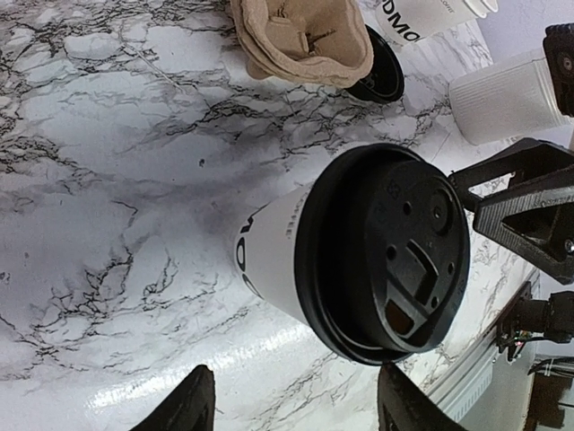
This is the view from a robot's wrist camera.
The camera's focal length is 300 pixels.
With view-space z negative in front of the camera, would the lidless white cup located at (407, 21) or the black lid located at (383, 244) have a z of smaller magnitude? Answer the lidless white cup or the black lid. The black lid.
Gripper yanks the lidless white cup sideways, camera view: which way does it go, right or left? Left.
To get the lidless white cup sharp after focusing on the black lid, would the focus have to move farther out? Yes.
